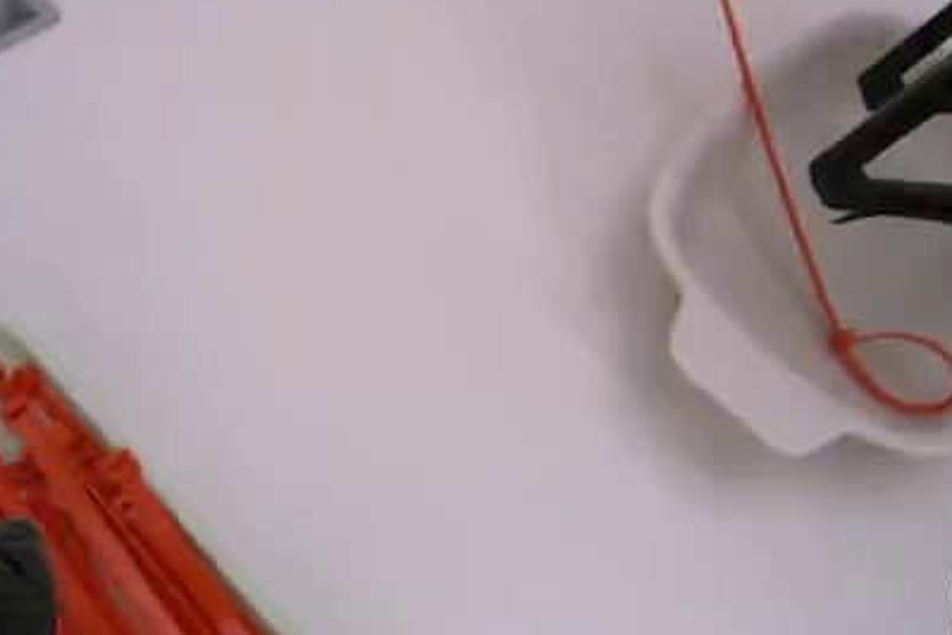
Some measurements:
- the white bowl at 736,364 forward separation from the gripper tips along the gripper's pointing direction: 17.4cm
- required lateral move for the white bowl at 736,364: right
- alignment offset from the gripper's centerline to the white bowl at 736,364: right 7.2cm, down 9.5cm
